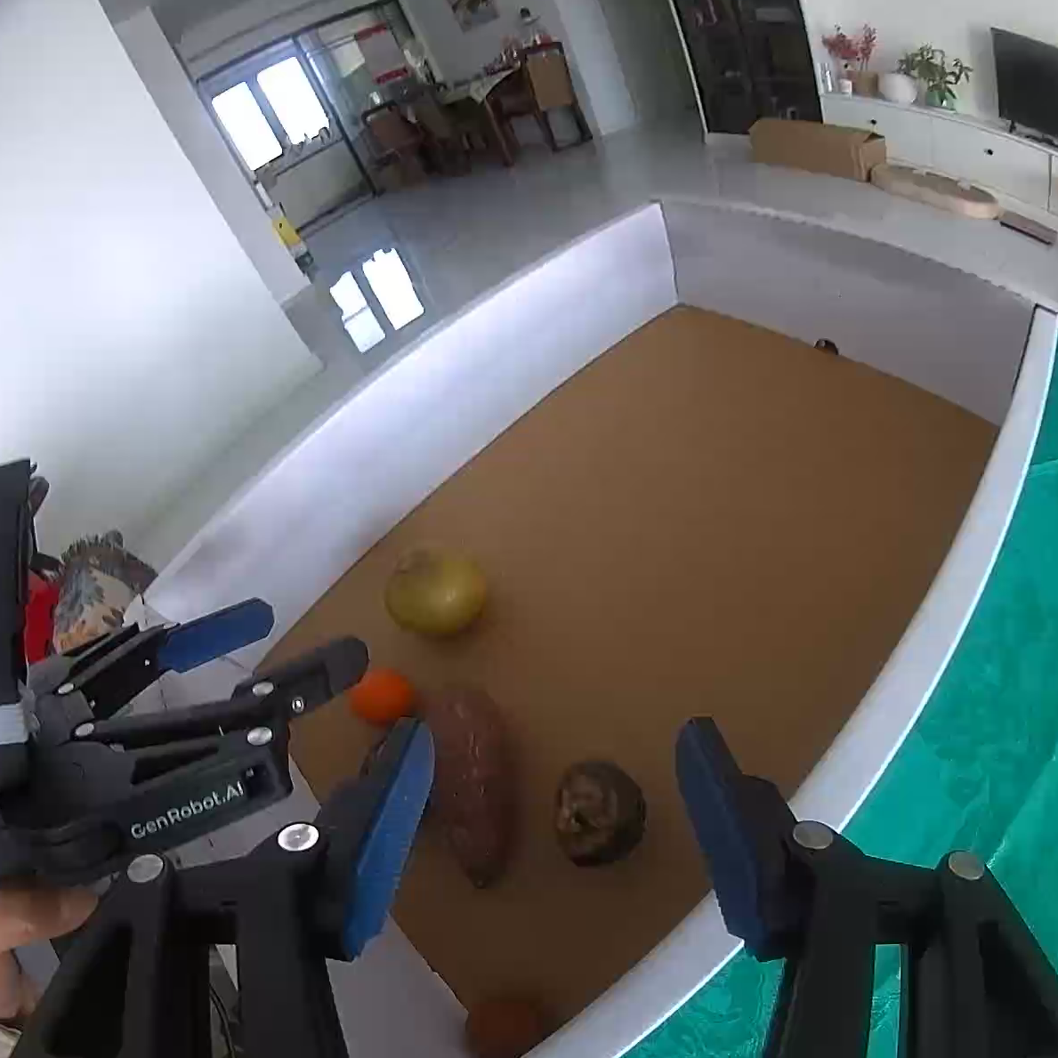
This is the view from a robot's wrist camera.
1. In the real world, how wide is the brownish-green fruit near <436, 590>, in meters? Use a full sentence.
A grasp on the brownish-green fruit near <436, 590> requires a jaw opening of about 0.050m.
